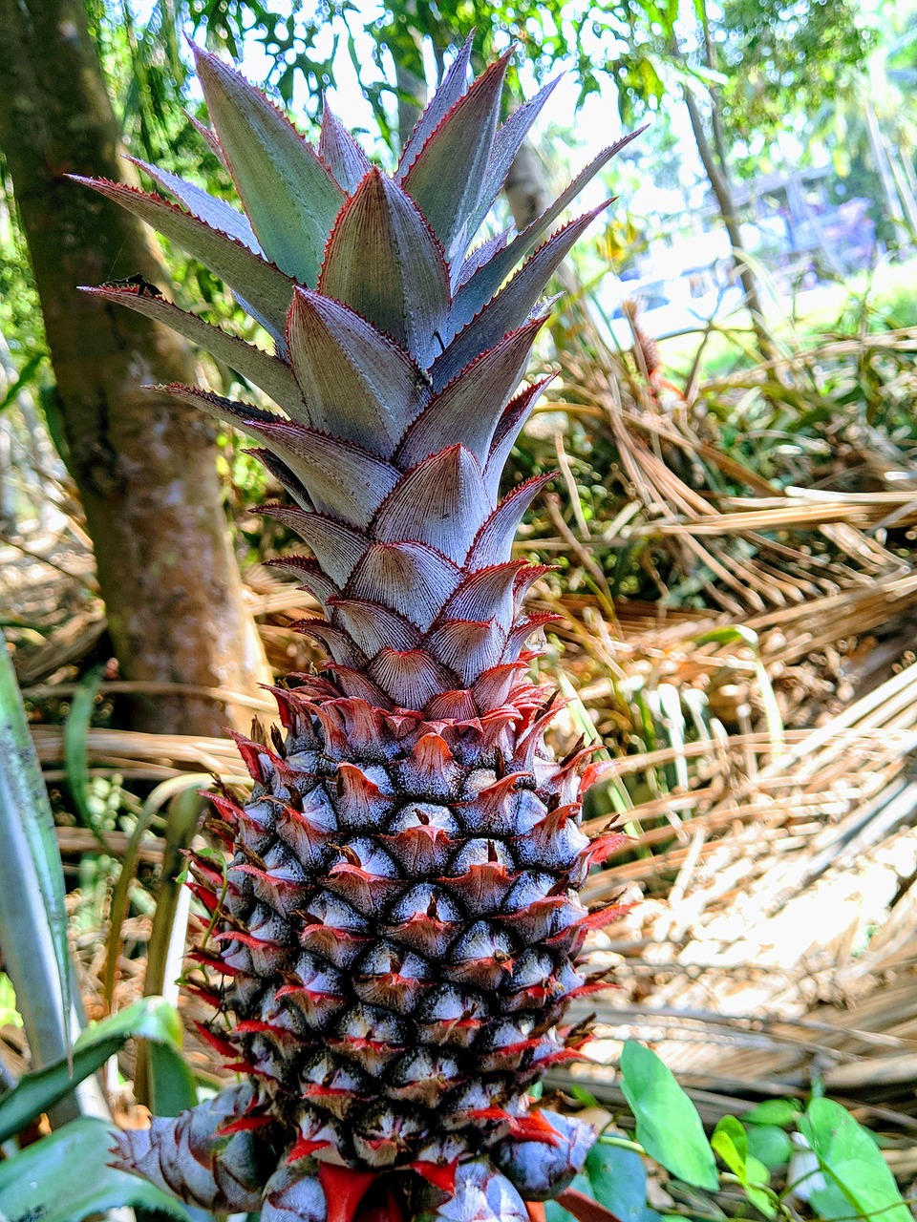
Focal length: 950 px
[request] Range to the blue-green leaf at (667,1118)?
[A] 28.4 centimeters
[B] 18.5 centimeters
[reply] A
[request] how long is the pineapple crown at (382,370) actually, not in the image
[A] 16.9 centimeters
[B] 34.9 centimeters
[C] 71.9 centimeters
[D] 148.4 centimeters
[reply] A
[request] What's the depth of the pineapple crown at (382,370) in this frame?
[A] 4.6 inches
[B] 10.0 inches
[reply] B
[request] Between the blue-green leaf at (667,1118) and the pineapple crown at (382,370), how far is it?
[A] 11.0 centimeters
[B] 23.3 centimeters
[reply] B
